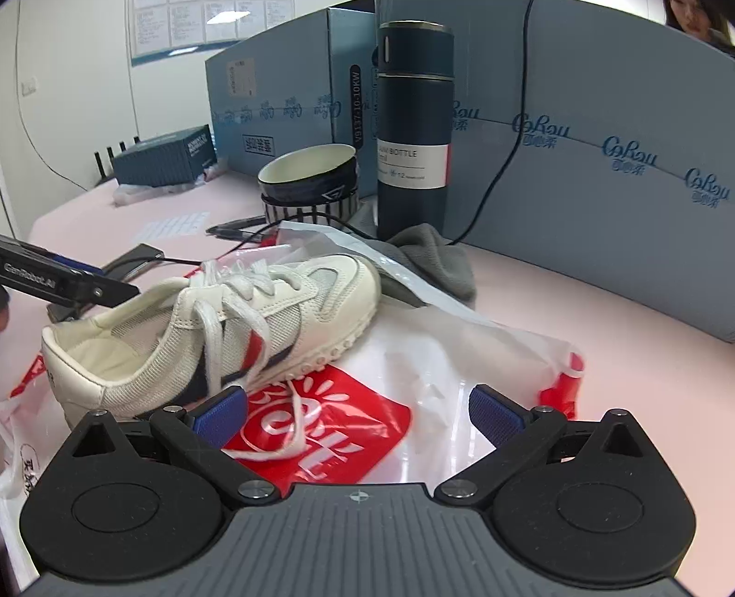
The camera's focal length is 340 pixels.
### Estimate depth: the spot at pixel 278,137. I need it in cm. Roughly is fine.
about 52 centimetres

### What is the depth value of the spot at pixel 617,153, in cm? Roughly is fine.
about 23 centimetres

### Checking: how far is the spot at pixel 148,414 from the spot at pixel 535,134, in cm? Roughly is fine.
about 36 centimetres

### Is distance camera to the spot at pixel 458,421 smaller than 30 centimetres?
yes

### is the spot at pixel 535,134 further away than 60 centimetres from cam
no

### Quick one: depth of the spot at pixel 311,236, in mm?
about 293 millimetres

